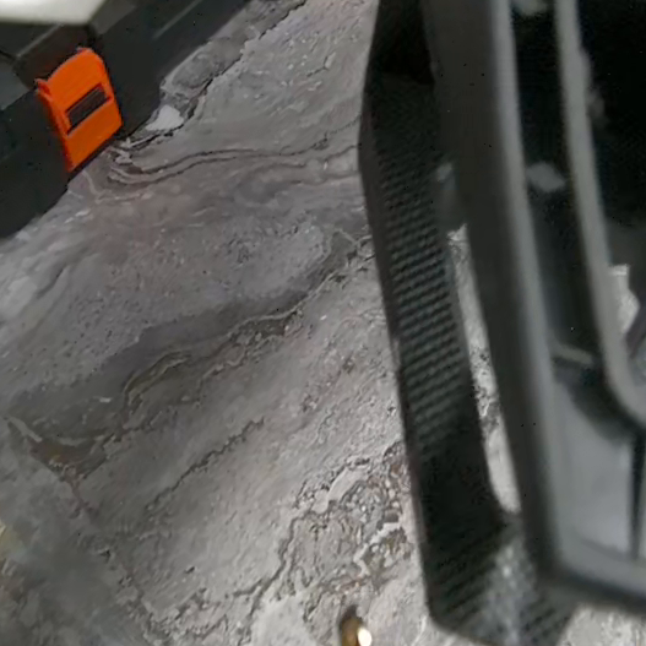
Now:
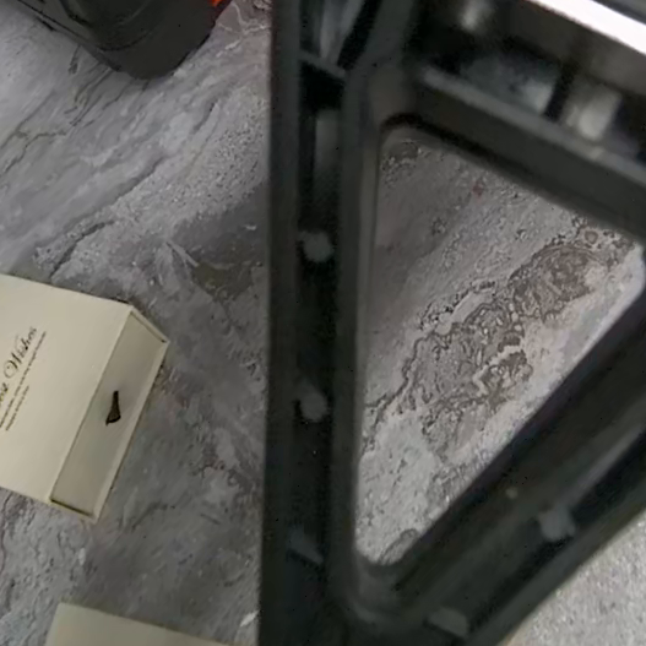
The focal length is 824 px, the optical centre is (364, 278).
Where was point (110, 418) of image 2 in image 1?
out of view
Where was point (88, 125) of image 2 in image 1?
out of view
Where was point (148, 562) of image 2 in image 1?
out of view
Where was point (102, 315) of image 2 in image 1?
out of view
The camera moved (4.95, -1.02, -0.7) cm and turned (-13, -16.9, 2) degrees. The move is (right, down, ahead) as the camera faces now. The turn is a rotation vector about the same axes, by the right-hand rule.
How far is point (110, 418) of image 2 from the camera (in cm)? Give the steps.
Match in image 1: out of view, so can't triangulate
Estimated depth ≈ 33.6 cm
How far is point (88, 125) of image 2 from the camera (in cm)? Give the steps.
Match in image 1: out of view, so can't triangulate
Estimated depth ≈ 44.1 cm
